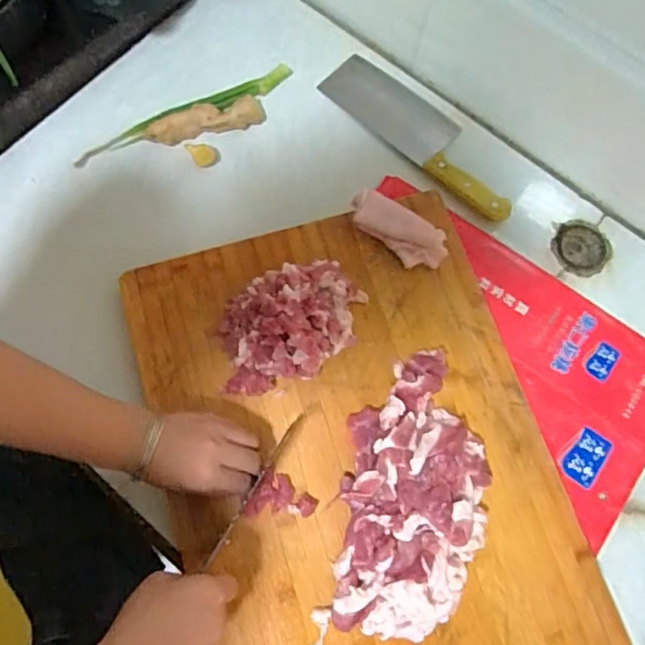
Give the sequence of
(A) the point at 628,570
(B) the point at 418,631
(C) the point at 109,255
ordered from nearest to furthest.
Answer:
1. (B) the point at 418,631
2. (A) the point at 628,570
3. (C) the point at 109,255

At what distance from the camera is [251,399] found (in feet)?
1.773

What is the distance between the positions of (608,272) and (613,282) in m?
0.013

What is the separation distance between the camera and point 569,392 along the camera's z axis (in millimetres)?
581

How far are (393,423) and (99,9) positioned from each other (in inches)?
22.72

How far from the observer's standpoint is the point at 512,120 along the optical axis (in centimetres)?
65.4

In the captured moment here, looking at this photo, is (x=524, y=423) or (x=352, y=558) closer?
(x=352, y=558)

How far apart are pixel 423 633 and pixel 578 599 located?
5.91 inches

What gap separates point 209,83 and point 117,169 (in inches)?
6.29

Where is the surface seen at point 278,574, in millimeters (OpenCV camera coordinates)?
(-41, 233, 496)

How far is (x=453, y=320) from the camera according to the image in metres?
0.575

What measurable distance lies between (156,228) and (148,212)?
21mm

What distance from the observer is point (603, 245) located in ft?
2.089

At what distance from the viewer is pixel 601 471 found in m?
0.551

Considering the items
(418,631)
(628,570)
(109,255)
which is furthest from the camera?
(109,255)

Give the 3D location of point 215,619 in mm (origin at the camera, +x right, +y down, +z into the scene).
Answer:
(-80, 221, 400)

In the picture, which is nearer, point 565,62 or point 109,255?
point 565,62

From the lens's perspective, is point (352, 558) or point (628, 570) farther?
point (628, 570)

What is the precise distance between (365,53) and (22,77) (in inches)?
16.28

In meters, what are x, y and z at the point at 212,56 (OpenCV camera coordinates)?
(-0.142, -0.342, 0.691)

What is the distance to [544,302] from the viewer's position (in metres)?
0.612

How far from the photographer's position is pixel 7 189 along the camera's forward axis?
2.064 ft

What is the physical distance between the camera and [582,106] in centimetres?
57.8
